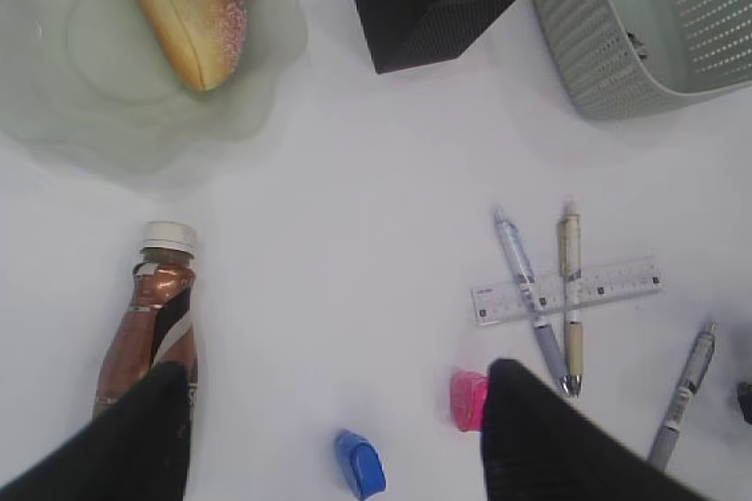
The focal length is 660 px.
[request] For a person standing where the camera is and facing the same way, which hand, left or right, is nearer to the bottle seen at (x=156, y=330)?
[reply] left
[request] If this image were shown on a transparent display and viewed from its back, is the blue sharpener to the right or left of the bottle seen at (x=156, y=330)?
[reply] left
[request] If detections are sorted by top-left-origin y in descending order, which comes first, the blue sharpener or the bottle seen at (x=156, y=330)?
[reply] the blue sharpener
